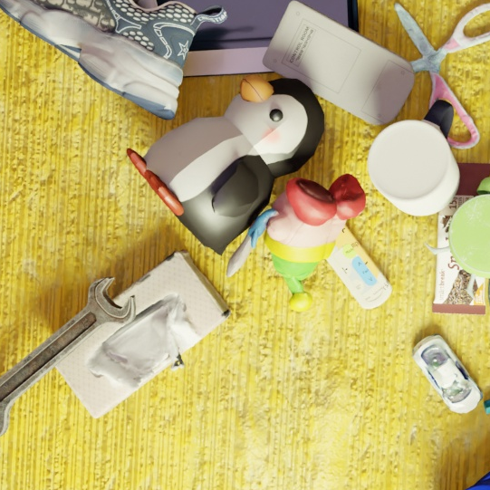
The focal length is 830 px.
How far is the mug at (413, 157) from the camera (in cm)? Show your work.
Edge pixels: (435, 101), (435, 213)
Actual size ≈ 11.0 cm
Size in the image = 213 - 101 = 112 px
Distance from the camera = focal length * actual size / size in the image = 830 * 11.0 / 112 = 81.5 cm
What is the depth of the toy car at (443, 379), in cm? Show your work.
Edge pixels: (421, 339), (473, 410)
Actual size ≈ 9.0 cm
Size in the image = sqrt((473 - 421)^2 + (410 - 339)^2) = 88 px
Distance from the camera = focal length * actual size / size in the image = 830 * 9.0 / 88 = 84.9 cm
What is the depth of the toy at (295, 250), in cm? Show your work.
Edge pixels: (359, 183), (289, 305)
Actual size ≈ 13.9 cm
Size in the image = sqrt((359 - 289)^2 + (305 - 183)^2) = 141 px
Distance from the camera = focal length * actual size / size in the image = 830 * 13.9 / 141 = 81.8 cm
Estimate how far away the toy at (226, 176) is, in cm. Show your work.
Edge pixels: (170, 210), (305, 84)
Actual size ≈ 18.5 cm
Size in the image = sqrt((305 - 170)^2 + (210 - 84)^2) = 185 px
Distance from the camera = focal length * actual size / size in the image = 830 * 18.5 / 185 = 83.0 cm
